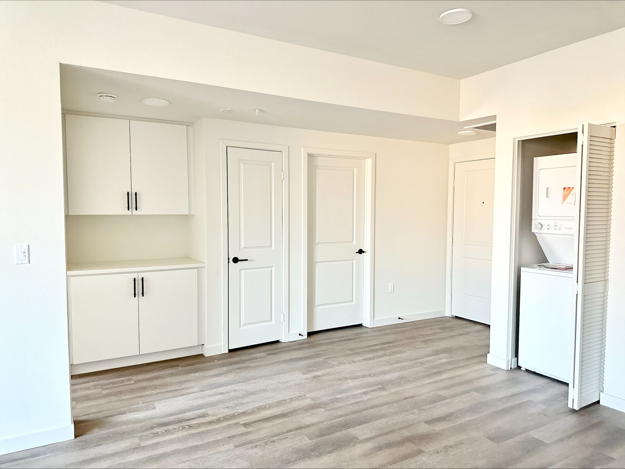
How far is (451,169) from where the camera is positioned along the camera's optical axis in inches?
216

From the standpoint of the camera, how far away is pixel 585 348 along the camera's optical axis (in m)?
2.96

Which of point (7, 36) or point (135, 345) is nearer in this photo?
point (7, 36)

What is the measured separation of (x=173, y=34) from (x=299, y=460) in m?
2.77

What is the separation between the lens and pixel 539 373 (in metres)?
3.61

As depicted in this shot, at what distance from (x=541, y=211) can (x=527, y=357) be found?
126cm

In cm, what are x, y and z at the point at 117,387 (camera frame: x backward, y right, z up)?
(-335, -155, -121)

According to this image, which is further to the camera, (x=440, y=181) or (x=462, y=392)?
(x=440, y=181)

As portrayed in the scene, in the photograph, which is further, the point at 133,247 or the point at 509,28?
the point at 133,247

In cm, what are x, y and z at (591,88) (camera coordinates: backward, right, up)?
(-316, 209, 110)

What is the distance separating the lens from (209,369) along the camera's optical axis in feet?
12.3

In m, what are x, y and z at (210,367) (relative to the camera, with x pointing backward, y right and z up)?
(-3.78, -0.91, -1.20)

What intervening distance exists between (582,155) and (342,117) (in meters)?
1.98

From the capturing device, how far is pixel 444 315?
564 cm

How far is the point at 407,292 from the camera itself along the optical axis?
5.36m

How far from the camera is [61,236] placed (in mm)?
2521

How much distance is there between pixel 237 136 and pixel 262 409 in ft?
8.27

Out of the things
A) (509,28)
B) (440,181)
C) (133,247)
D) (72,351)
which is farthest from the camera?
(440,181)

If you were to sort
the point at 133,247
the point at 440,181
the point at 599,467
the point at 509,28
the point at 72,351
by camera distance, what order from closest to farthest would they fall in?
the point at 599,467, the point at 509,28, the point at 72,351, the point at 133,247, the point at 440,181

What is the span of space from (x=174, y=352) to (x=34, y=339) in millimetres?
1678

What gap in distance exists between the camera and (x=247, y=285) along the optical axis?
4305 millimetres

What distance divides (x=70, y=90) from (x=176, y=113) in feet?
3.02

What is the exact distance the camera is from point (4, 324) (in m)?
2.38
